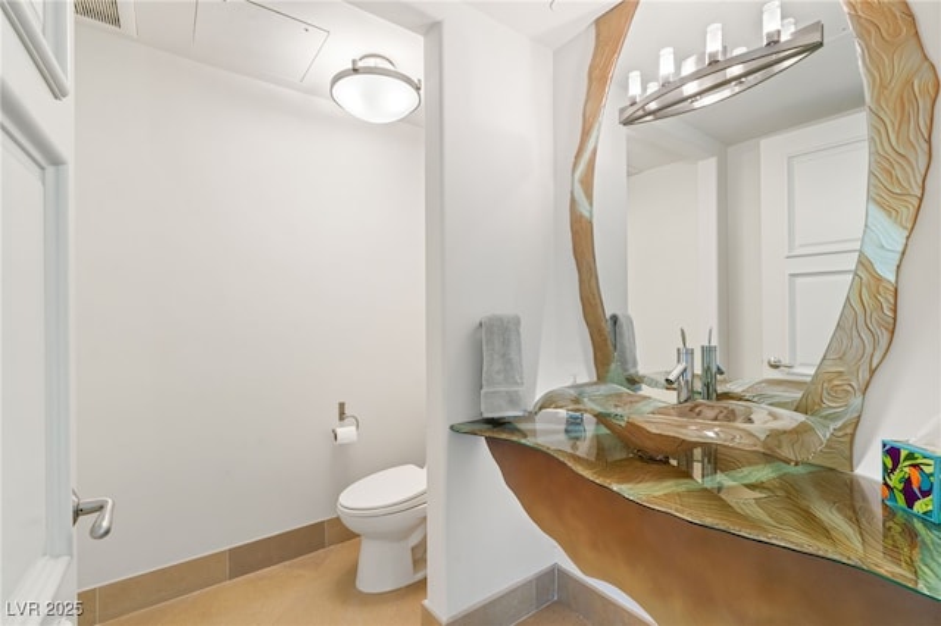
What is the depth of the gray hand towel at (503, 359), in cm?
152.9
